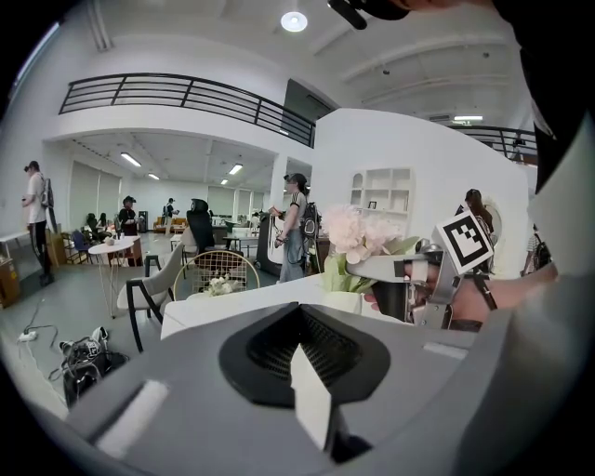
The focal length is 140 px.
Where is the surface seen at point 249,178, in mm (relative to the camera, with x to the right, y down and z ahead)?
(-1922, -2260, 5233)

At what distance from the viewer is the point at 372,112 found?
2.084 metres

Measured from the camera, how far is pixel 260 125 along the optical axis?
2.576m

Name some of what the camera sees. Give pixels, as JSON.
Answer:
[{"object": "blooms", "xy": [357, 232]}, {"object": "white vase", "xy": [346, 302]}]

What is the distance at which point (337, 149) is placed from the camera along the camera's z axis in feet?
9.328

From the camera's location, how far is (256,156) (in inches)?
140.48

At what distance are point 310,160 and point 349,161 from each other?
45.90 inches

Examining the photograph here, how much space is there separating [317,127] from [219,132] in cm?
253.0

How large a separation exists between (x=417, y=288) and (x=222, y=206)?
651.8 cm

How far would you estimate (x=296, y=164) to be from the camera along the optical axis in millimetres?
3637

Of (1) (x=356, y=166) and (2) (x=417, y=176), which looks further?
(1) (x=356, y=166)

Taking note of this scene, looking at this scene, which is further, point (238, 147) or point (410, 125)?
point (238, 147)

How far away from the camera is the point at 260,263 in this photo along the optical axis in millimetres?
2477

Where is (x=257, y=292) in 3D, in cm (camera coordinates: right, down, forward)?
(-16.1, 22.6, 52.2)

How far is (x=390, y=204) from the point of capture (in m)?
1.909

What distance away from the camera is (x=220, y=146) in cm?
277.2

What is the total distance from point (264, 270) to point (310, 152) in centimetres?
308.9

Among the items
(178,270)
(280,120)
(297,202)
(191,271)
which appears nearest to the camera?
(178,270)
